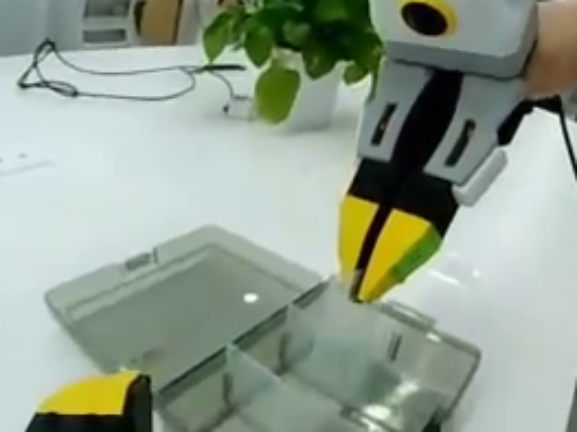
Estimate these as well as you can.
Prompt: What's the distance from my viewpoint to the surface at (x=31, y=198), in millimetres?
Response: 420 mm

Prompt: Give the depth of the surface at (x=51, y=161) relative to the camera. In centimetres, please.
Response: 49.8 cm

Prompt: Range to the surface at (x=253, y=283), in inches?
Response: 13.2 in

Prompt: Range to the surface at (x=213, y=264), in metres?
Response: 0.353 m

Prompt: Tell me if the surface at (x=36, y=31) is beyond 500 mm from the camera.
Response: yes

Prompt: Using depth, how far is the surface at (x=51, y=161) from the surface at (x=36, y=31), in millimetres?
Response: 741 mm

